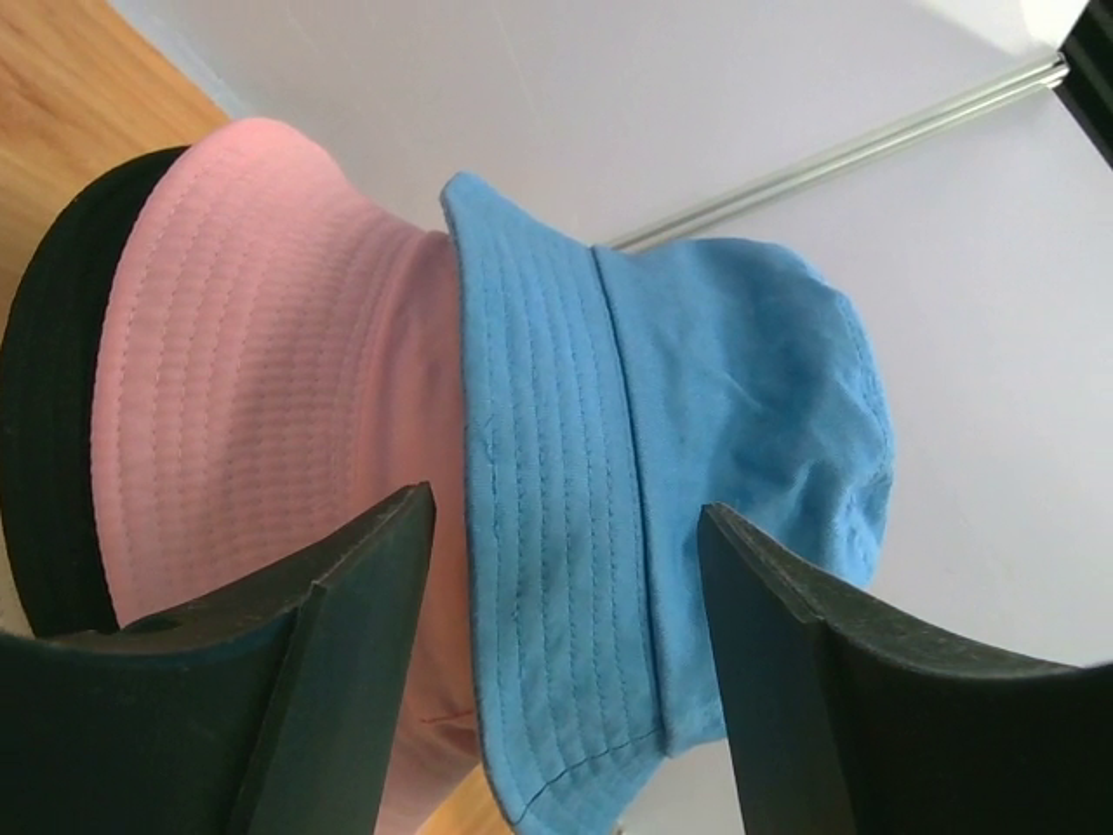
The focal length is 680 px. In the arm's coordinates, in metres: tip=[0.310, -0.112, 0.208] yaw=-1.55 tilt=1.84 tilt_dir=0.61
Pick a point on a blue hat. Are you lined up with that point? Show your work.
Blue hat: at (658, 383)
Where the gripper would land if it went straight down: (484, 542)
Offset right in the image: about -0.008 m (as if seen from straight overhead; perspective puts the point's pixel right of the landing spot)
Offset up in the image: about 0.043 m
Image right, in the arm's axes = (cos(yaw), sin(yaw)) = (cos(-1.55), sin(-1.55)) = (0.021, -1.000)
Image up, in the arm's axes = (-sin(yaw), cos(yaw)) = (1.000, 0.021)
Move = offset right * image right + offset up * image up = -0.008 * (0.021, -1.000) + 0.043 * (1.000, 0.021) = (0.043, 0.009) m
New position = tip + move = (0.310, -0.112) + (0.043, 0.009) = (0.353, -0.103) m
Distance to move = sqrt(0.043^2 + 0.009^2) = 0.044 m
Lined up (within 0.02 m)? 0.044 >= 0.02, so no
